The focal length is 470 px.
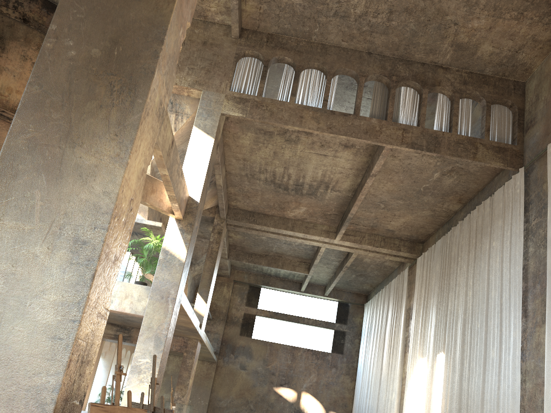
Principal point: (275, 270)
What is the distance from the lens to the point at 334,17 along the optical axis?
39.8 feet

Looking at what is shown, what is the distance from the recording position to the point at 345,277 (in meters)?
25.7

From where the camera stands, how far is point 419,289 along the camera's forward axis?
18283 mm

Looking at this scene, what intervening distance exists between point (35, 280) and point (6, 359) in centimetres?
64

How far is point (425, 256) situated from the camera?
18.3 m

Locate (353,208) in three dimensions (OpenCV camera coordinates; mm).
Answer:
(2683, -2127, 16204)

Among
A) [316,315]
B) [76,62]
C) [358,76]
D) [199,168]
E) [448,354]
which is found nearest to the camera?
[76,62]

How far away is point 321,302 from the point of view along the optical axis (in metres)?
57.1

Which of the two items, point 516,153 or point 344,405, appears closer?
point 516,153

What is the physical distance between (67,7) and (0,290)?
2.81 metres

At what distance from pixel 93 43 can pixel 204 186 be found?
7.22 metres

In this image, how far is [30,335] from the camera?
3.67 m

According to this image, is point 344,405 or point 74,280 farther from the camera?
point 344,405

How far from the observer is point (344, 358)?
1078 inches

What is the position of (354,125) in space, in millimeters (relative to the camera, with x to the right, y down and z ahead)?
(2059, -3800, 12352)

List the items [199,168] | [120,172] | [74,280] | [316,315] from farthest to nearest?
[316,315]
[199,168]
[120,172]
[74,280]

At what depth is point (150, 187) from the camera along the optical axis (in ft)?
35.4

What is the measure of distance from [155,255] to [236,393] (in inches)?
502

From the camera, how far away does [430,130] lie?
1245 centimetres

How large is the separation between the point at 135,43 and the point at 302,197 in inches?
515

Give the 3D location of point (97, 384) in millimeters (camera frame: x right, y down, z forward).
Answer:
(-7891, 5077, 20982)

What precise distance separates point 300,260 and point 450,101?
12472 mm
